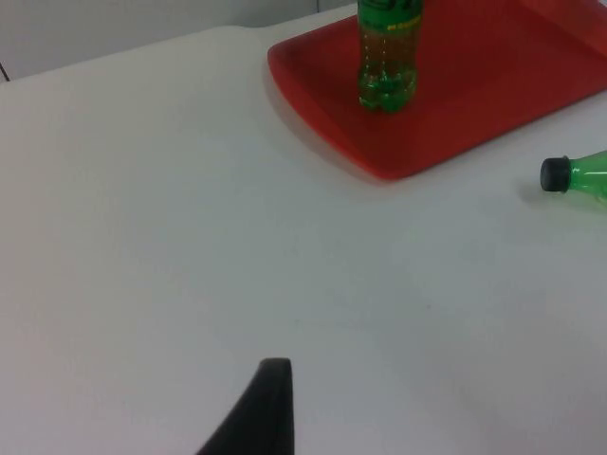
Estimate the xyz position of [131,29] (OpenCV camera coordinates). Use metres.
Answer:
(-0.209, -0.249, 0.699)

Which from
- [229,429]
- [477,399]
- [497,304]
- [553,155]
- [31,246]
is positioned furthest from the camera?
[553,155]

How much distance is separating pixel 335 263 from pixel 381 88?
0.673ft

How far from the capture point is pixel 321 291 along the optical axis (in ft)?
1.562

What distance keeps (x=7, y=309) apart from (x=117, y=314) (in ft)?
0.303

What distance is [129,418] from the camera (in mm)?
416

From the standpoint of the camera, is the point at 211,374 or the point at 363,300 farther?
the point at 363,300

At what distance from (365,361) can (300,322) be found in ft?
0.197

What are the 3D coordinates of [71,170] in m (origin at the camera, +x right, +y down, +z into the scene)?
(-0.235, -0.068, 0.585)

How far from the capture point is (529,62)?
65.6 cm

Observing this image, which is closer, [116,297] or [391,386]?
[391,386]

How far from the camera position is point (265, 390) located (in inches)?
3.94

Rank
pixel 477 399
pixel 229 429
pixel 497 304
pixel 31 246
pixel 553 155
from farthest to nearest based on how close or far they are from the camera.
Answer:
pixel 553 155, pixel 31 246, pixel 497 304, pixel 477 399, pixel 229 429

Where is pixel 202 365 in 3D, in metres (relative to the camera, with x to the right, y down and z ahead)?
(-0.079, 0.096, 0.439)

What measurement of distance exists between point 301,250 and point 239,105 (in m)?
0.217

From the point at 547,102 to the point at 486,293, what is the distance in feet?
0.832

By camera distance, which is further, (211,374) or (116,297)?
(116,297)

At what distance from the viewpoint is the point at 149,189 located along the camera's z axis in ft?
1.846

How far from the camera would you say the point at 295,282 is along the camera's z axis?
0.484 metres

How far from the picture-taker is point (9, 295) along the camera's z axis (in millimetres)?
489

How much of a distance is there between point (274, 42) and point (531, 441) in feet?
1.742

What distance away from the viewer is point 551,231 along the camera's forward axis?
19.86 inches

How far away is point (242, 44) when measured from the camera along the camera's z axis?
0.714m
